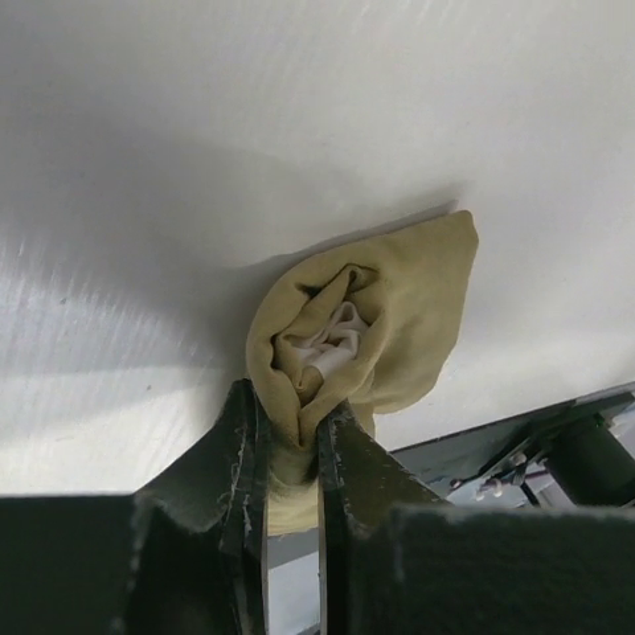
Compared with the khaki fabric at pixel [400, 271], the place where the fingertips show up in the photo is lower.
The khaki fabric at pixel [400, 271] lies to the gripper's right.
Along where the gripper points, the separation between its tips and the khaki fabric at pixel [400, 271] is 15 mm.
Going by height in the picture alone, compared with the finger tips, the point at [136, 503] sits lower.
